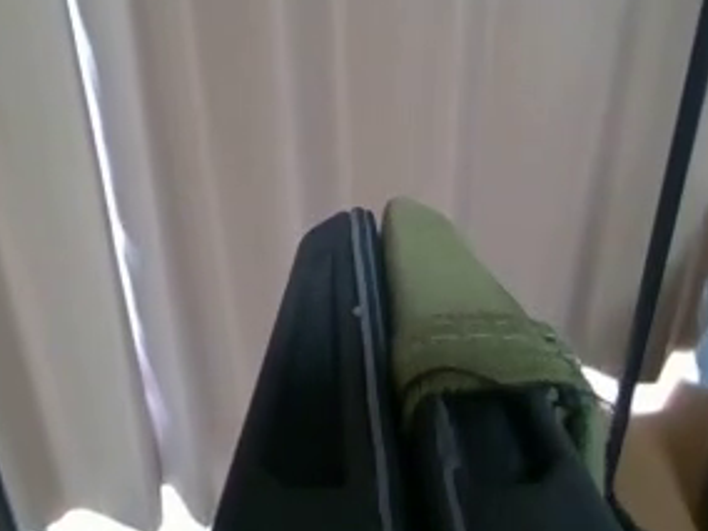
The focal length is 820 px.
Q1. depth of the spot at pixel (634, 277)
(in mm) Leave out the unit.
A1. 1195

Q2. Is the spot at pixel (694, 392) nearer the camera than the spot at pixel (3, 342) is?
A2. No

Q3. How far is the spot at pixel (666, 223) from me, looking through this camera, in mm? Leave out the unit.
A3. 883

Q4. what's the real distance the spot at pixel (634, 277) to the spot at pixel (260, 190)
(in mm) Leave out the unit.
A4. 603

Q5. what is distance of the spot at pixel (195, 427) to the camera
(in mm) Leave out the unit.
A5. 1013

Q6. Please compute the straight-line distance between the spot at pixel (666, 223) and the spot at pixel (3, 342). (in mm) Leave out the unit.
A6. 748

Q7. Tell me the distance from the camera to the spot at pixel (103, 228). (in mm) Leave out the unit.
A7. 817

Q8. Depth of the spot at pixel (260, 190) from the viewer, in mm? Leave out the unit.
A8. 884

